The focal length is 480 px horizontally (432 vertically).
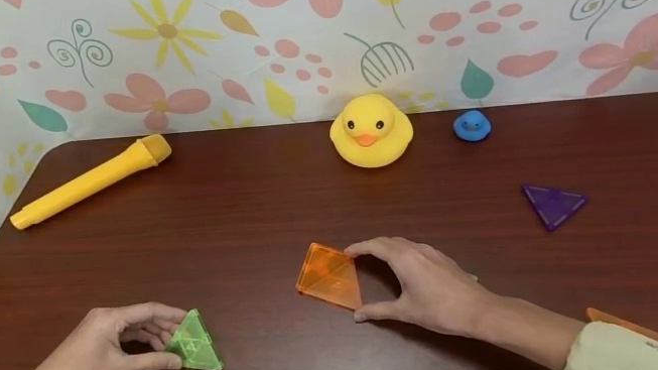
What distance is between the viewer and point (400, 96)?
0.674m

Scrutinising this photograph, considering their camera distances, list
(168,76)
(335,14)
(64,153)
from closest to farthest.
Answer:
1. (335,14)
2. (168,76)
3. (64,153)

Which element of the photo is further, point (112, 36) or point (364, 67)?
point (364, 67)

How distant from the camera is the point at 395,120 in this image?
60.6cm

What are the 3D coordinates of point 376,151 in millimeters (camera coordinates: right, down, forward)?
(58, -47, 597)

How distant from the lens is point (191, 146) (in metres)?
0.732

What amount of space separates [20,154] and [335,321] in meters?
0.557

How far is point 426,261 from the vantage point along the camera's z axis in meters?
0.457

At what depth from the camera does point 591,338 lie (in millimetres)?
363

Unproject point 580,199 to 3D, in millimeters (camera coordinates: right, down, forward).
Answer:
(282, 17, 560)

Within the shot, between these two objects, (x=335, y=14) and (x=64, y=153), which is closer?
(x=335, y=14)

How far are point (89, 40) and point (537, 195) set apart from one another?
578 mm

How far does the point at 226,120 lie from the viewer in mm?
710

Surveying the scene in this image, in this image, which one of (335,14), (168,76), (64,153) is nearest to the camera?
(335,14)

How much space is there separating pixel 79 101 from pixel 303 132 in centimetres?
33.4

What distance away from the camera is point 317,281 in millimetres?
533

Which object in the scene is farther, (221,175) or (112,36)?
(221,175)

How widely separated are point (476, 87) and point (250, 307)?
427 mm

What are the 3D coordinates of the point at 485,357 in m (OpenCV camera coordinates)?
(0.145, 0.177, 0.469)

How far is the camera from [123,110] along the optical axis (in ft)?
2.267

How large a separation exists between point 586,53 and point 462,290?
38.2cm

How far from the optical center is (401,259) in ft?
1.507

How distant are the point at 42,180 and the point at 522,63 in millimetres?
726
